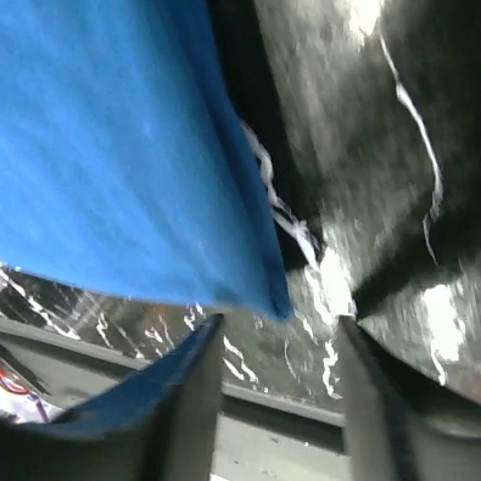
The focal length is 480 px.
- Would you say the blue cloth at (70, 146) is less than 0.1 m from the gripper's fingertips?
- yes
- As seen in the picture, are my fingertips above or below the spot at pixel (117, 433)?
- above
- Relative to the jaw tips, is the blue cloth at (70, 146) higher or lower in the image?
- higher
